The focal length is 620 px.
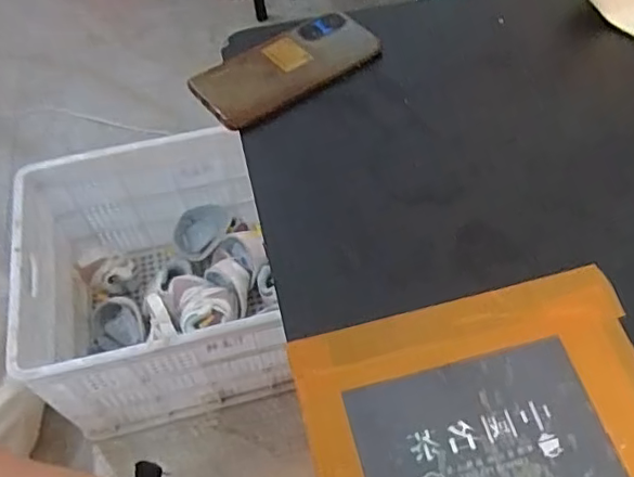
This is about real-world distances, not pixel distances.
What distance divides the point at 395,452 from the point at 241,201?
38.19 inches

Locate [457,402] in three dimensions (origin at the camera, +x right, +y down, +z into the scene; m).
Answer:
(0.085, 0.099, 0.370)

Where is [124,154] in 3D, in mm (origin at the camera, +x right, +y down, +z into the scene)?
(-343, -150, 1130)

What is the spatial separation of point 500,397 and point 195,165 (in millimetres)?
896

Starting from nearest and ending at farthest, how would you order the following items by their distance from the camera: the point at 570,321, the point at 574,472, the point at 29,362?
the point at 574,472, the point at 570,321, the point at 29,362

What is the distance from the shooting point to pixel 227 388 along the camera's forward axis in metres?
1.115

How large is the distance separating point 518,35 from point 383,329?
13.69 inches

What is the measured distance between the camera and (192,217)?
4.210 feet

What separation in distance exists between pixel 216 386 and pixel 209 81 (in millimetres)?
683

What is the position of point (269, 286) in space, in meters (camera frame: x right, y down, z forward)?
(-0.092, 0.094, 1.223)

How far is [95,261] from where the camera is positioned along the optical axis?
1221 millimetres

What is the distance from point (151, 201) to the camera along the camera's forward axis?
1257mm

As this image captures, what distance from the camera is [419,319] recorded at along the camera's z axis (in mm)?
405

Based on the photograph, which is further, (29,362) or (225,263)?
(225,263)

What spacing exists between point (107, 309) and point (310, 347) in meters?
0.939

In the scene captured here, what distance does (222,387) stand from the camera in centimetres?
110.7

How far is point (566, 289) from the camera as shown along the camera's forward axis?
413mm

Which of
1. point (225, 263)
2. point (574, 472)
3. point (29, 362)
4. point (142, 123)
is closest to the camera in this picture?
point (574, 472)

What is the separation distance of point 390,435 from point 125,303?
98.7 centimetres

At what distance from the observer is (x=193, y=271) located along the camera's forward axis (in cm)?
125.1

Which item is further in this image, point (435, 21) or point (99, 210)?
point (99, 210)

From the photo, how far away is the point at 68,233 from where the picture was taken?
1.298m

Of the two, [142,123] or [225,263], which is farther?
[142,123]
